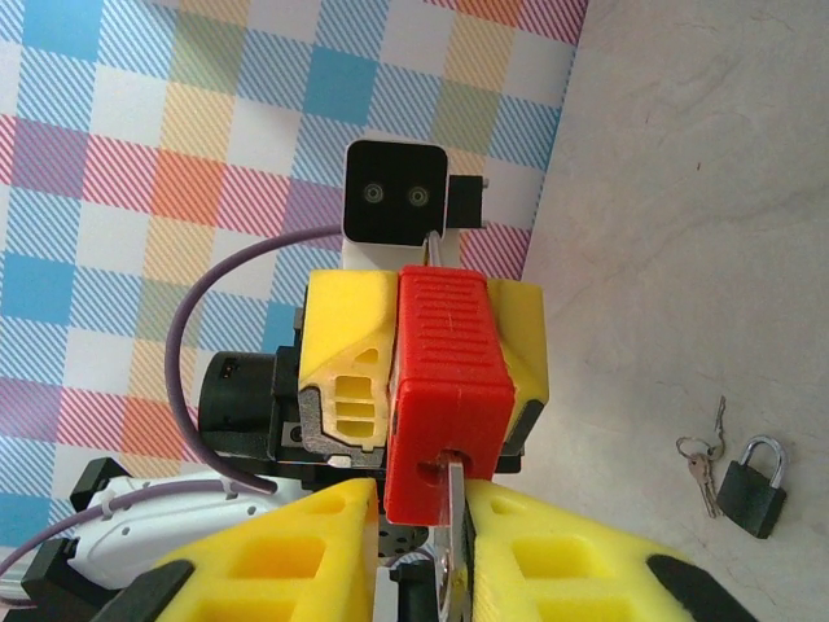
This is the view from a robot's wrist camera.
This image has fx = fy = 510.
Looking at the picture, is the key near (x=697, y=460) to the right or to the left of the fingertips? Right
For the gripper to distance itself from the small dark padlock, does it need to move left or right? Left
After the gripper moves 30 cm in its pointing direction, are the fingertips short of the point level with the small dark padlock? No
